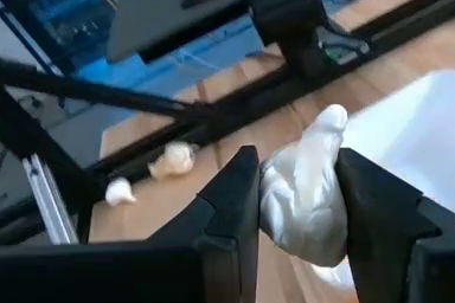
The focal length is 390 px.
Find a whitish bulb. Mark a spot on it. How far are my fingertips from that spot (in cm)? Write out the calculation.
Where the fingertips would meet: at (311, 165), depth ≈ 10.9 cm
Whitish bulb: at (173, 163), depth ≈ 49.8 cm
Ahead = object depth - fingertip depth = 49.8 - 10.9 = 38.9 cm
Right of the fingertips ≈ -14.0 cm
Down from the fingertips ≈ 6.4 cm
Straight-line distance = √(ahead² + right² + down²) = √(38.9² + (-14.0)² + 6.4²) = 41.8 cm
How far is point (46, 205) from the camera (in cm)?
46.0
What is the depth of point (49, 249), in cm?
3.6
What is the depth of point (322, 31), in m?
0.598
